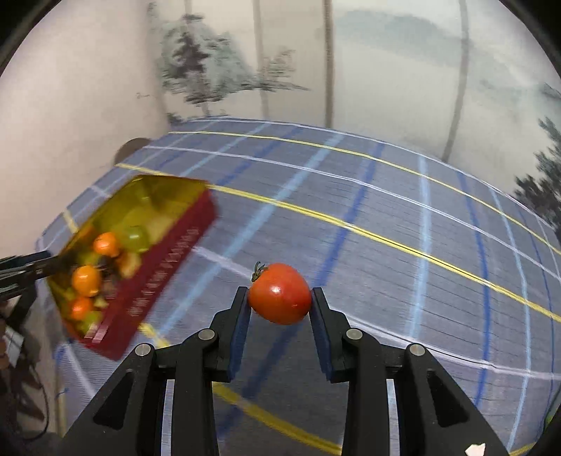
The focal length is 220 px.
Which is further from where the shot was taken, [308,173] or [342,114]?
[342,114]

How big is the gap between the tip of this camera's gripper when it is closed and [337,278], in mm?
95

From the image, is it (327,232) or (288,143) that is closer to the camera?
(327,232)

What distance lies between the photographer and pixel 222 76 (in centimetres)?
101.2

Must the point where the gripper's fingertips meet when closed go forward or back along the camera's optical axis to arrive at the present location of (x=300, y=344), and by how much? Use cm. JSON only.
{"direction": "forward", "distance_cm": 3.3}

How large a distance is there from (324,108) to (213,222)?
2.469ft

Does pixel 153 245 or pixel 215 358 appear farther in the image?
pixel 153 245

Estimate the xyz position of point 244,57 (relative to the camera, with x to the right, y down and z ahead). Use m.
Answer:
(-0.186, -0.997, 0.871)

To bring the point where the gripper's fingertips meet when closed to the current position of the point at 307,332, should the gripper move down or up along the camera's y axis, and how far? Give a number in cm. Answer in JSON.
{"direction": "down", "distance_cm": 4.3}

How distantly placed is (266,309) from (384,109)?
0.83 metres

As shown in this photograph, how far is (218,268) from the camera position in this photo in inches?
8.73

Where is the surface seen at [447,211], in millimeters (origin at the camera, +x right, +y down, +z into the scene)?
(269, -43, 265)

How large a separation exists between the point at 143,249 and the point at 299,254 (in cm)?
19.0

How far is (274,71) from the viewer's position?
0.84 metres

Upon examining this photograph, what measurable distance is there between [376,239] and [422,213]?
0.345 ft

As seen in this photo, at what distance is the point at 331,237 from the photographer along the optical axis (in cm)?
24.2

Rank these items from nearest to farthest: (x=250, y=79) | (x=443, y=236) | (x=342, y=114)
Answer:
1. (x=443, y=236)
2. (x=342, y=114)
3. (x=250, y=79)

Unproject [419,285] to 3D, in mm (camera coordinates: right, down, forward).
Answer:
(149, 50, 189)

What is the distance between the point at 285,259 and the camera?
225 millimetres

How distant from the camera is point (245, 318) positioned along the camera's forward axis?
97 mm

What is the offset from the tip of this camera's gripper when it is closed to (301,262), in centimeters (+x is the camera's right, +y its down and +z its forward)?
(2.2, -1.1, 9.2)

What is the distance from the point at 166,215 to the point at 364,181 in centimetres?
31.0

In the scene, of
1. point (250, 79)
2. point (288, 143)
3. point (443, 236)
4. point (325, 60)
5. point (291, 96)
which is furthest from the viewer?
point (250, 79)

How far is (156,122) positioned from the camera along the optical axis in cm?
143.4

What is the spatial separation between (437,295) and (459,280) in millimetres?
46

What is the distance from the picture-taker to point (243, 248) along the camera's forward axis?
9.45 inches

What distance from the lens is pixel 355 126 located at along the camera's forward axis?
734mm
